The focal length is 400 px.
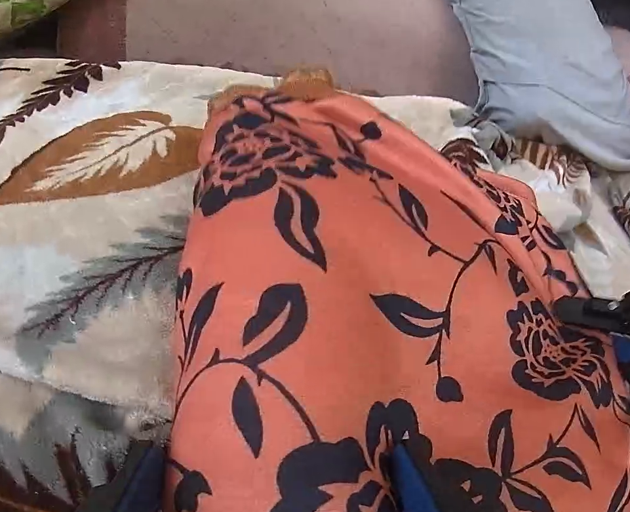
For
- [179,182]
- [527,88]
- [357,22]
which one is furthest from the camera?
[357,22]

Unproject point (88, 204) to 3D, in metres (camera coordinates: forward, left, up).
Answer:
(0.220, 0.137, 0.038)

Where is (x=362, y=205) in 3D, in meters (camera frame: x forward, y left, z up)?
(0.156, -0.019, 0.020)

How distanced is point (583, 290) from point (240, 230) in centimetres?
21.2

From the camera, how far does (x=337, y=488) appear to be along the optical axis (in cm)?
8.8

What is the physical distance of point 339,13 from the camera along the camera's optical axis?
43.9cm

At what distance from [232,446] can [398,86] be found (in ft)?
1.69

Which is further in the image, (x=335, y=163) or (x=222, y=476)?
(x=335, y=163)

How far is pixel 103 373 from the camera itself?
0.463 ft

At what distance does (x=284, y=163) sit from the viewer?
15.9 cm

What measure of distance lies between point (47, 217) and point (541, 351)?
0.27 metres

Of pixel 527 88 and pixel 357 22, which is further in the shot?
pixel 357 22

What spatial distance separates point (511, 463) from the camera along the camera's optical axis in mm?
114

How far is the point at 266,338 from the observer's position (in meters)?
0.11

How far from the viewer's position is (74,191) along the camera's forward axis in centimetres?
22.5

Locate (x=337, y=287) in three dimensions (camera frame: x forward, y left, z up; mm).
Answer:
(126, -7, -10)

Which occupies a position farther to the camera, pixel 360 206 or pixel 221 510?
pixel 360 206

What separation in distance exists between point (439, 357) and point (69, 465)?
146 mm

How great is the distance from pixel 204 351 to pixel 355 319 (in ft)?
0.15

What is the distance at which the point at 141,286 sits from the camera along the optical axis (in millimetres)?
188

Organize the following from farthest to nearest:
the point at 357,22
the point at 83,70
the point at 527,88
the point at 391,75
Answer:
the point at 391,75 > the point at 357,22 > the point at 527,88 > the point at 83,70

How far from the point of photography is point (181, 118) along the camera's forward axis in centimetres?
31.0

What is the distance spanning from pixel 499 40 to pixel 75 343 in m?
0.52
